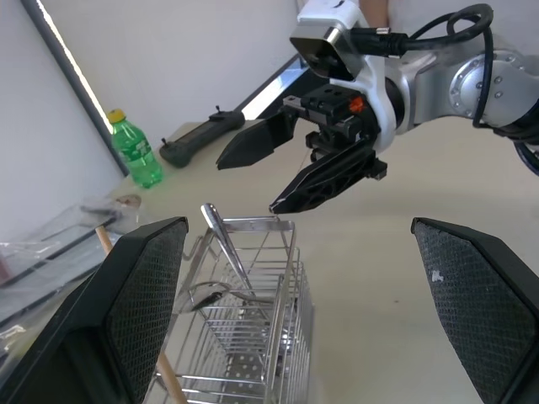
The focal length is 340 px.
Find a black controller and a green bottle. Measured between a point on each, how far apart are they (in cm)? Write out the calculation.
Black controller: pixel (177, 151), depth ≈ 70.3 cm
Green bottle: pixel (130, 142), depth ≈ 62.2 cm
Offset across the image ≈ 6.7 cm
Depth offset = 70.3 - 62.2 = 8.1 cm
Distance = √(offset across the image² + depth offset²) = √(6.7² + 8.1²) = 10.5 cm
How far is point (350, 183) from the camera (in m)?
0.23
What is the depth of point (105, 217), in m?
0.58
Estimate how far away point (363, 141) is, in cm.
22.2
